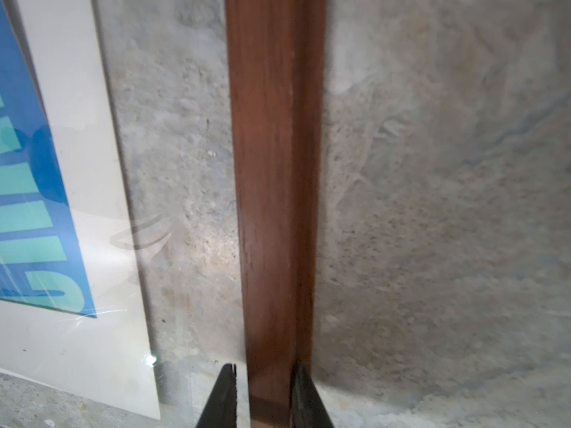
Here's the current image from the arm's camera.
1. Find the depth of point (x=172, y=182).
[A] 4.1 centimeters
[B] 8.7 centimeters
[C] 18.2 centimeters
B
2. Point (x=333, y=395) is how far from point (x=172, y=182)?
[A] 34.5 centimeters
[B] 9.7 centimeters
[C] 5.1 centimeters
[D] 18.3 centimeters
B
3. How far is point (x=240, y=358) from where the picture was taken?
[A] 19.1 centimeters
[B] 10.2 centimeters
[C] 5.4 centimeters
B
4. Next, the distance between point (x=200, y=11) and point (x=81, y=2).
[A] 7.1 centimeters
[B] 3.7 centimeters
B
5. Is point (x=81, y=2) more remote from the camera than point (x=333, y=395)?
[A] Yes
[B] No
B
